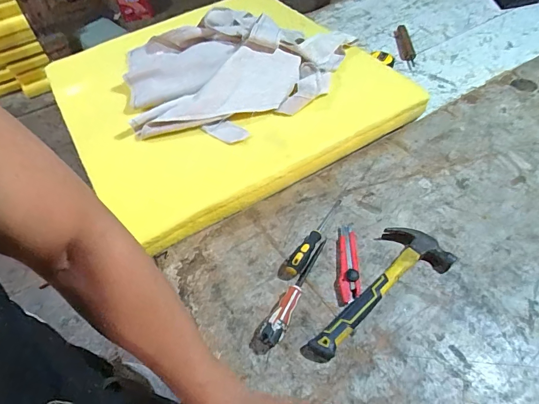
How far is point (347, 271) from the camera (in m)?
0.609
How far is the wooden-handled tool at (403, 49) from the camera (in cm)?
102.8
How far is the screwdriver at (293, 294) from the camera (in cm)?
57.7
